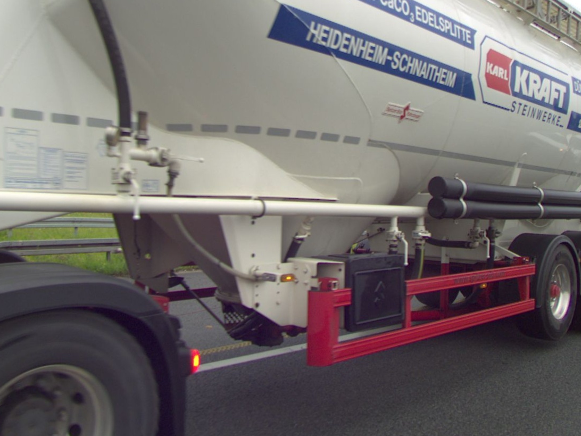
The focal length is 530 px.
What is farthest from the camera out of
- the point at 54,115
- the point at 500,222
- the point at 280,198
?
the point at 500,222

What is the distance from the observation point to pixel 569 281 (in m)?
6.28

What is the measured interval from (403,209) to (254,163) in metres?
1.41

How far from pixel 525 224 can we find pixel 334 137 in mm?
3991

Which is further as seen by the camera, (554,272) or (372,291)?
(372,291)

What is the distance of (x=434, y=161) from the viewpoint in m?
4.55

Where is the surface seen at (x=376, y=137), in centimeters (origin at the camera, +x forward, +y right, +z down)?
(382, 62, -56)

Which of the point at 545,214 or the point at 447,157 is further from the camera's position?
the point at 545,214

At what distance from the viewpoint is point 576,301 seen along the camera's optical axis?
616 cm

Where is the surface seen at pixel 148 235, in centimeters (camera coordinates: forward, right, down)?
(471, -128, 15)

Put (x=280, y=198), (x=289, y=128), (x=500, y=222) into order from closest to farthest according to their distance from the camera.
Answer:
(x=289, y=128), (x=280, y=198), (x=500, y=222)

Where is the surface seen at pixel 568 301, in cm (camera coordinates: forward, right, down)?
(622, 315, 90)

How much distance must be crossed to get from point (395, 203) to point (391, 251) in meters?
2.45

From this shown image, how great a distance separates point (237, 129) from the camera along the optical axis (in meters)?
3.23

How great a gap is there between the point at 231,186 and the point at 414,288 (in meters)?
4.90

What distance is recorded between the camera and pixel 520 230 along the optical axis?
647 centimetres

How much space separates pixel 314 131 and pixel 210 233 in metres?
1.16

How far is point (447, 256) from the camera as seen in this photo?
20.6 ft

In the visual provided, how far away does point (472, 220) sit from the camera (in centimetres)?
574

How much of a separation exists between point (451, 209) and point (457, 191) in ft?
0.51

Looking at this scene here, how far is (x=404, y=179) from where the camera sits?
175 inches

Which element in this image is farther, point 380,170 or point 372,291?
point 372,291

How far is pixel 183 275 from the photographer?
16.2ft
